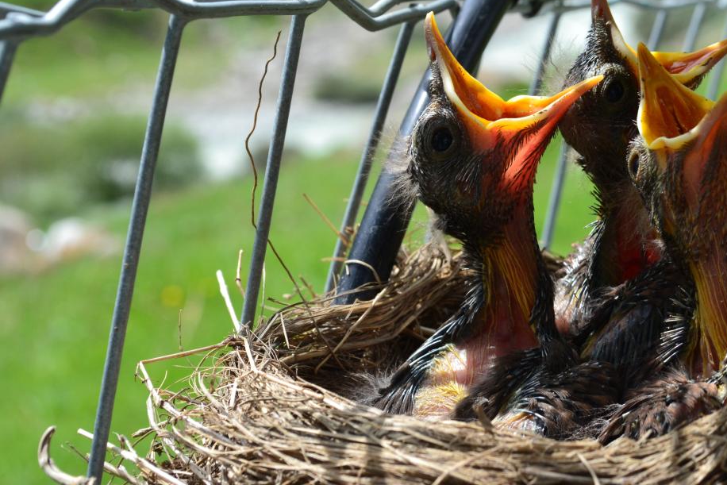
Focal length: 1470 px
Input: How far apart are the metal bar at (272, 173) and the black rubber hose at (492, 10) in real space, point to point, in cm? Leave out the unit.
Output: 11.1
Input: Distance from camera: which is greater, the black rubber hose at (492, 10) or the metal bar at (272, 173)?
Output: black rubber hose
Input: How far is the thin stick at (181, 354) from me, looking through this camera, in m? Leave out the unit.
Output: 0.427
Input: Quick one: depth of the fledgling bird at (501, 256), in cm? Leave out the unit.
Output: 46.1
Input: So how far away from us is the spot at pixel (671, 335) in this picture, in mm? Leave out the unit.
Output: 445
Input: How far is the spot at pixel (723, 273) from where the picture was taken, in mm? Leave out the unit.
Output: 428
